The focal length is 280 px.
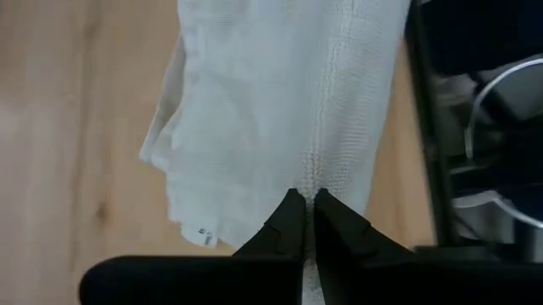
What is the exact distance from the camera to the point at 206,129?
24.3cm

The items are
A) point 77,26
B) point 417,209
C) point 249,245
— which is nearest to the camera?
point 249,245

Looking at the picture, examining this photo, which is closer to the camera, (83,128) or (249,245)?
(249,245)

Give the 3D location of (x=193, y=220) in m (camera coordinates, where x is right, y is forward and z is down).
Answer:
(-0.066, 0.237, 0.058)

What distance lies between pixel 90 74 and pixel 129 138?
3.14 inches

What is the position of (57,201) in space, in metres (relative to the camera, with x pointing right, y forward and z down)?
(-0.196, 0.252, 0.045)

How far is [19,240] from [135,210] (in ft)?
0.378

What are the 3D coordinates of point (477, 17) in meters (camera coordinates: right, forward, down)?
(0.190, 0.251, -0.124)

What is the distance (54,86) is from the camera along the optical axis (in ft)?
0.889

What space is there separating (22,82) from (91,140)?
0.331ft

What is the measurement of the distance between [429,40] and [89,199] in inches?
13.35

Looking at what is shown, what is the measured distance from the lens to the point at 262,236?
68 millimetres

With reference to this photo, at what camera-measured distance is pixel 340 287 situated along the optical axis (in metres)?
0.066

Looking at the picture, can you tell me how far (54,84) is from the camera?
271 mm

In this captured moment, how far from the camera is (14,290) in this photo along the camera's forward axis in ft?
0.800

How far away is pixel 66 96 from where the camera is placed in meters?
0.268

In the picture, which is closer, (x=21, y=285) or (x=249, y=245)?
(x=249, y=245)

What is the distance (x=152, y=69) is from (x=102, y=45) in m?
0.060

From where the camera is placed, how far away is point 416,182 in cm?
22.2

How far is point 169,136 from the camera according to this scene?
0.252 meters

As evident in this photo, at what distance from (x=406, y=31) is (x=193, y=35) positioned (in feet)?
0.633

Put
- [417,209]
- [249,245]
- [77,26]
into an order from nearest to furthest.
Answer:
[249,245] < [417,209] < [77,26]

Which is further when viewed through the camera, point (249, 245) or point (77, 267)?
point (77, 267)
